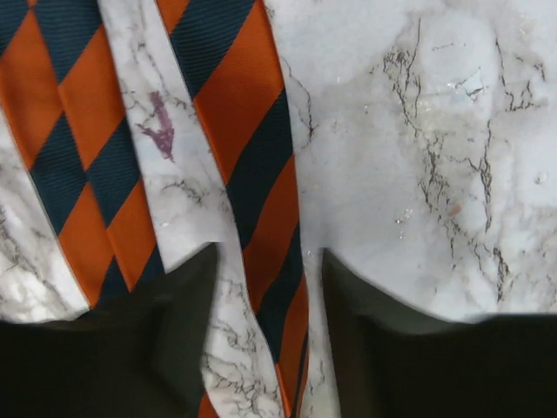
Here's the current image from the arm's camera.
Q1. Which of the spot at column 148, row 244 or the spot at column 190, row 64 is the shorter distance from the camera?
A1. The spot at column 190, row 64.

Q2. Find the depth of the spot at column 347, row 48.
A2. 12.2 centimetres.

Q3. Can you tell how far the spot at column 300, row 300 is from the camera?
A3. 16.7 centimetres.

